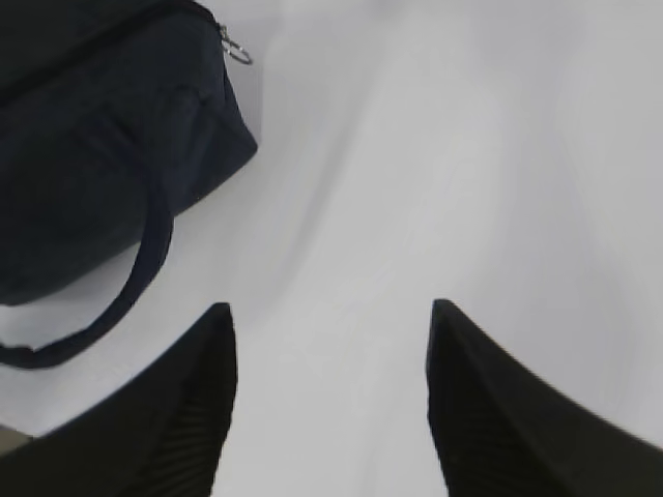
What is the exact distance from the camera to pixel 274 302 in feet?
1.388

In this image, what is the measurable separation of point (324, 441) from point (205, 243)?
0.189m

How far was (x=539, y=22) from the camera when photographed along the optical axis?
452 mm

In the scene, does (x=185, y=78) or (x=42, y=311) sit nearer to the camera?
(x=185, y=78)

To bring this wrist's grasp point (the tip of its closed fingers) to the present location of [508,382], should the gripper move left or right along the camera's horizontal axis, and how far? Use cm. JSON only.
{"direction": "right", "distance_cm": 3.0}

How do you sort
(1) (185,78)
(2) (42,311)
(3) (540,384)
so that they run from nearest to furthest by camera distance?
1. (3) (540,384)
2. (1) (185,78)
3. (2) (42,311)

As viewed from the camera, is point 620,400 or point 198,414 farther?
point 620,400

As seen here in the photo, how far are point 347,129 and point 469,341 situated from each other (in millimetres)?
358

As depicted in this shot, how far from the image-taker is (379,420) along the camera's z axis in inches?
16.37

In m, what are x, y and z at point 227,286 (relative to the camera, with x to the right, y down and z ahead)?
(-0.089, 0.047, 0.423)

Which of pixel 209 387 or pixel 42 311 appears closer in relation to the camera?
pixel 209 387

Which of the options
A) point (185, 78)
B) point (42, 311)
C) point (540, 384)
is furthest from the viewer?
point (42, 311)

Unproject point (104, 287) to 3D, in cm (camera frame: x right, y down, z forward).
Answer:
(-18.8, 4.7, 42.0)

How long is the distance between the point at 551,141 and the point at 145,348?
0.384m

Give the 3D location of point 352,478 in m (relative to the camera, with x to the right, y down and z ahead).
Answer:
(0.015, 0.200, 0.411)

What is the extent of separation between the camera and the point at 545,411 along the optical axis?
76mm

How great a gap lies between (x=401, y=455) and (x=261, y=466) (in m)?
0.113

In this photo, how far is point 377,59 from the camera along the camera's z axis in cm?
44.6

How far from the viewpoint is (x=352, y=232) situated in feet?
1.413

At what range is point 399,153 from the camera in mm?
438

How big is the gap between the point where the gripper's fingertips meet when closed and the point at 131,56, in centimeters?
21.7

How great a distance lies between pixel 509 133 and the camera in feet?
1.450

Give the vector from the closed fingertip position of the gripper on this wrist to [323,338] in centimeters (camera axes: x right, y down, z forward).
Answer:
(-0.7, 6.4, 30.0)

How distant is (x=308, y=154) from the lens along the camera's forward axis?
0.436 metres

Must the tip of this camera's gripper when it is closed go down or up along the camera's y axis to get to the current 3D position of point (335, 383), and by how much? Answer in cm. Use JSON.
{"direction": "down", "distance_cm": 10.1}

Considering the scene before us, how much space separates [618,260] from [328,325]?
0.823ft

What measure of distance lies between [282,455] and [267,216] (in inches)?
7.62
